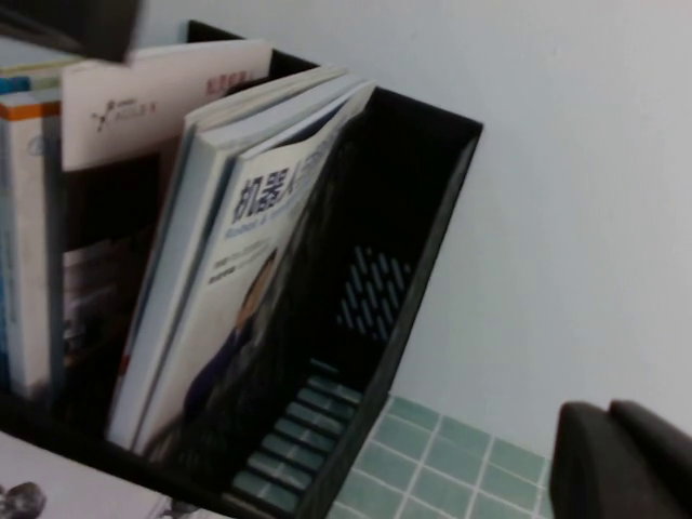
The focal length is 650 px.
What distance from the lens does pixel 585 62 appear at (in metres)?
0.416

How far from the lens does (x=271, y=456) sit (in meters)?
0.491

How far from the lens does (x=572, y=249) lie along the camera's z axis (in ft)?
1.539

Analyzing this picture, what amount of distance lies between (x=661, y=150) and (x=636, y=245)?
0.068m

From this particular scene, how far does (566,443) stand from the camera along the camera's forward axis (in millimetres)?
108

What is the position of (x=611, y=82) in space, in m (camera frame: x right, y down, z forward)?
(0.172, -0.117, 0.416)

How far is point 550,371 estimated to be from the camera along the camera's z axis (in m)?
0.516

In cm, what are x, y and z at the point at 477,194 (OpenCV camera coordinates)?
(10.1, -5.3, 47.4)

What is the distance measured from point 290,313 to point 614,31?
272 millimetres

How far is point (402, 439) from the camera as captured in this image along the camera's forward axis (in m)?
0.534

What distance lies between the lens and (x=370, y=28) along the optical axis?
1.478ft

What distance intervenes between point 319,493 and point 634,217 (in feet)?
0.904

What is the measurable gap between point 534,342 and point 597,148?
0.518ft

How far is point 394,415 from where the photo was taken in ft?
1.822
